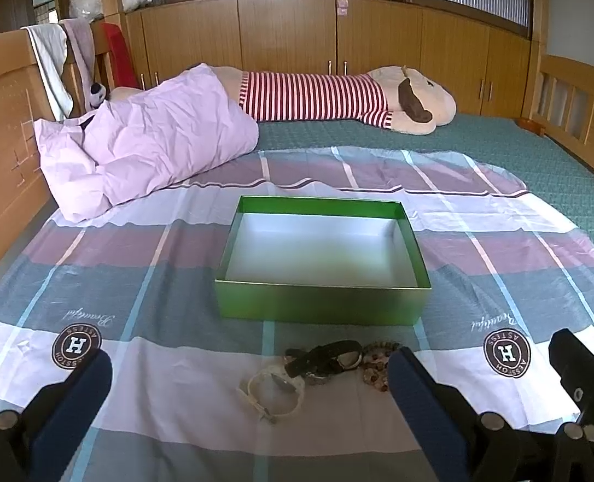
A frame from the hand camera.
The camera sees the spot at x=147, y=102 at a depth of 75.0 cm.
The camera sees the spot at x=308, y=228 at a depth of 58.7 cm.
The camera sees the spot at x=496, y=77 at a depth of 130.6 cm.
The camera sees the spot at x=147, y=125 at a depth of 70.1 cm.
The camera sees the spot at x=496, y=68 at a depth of 127.9 cm.
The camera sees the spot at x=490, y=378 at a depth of 36.8 cm.
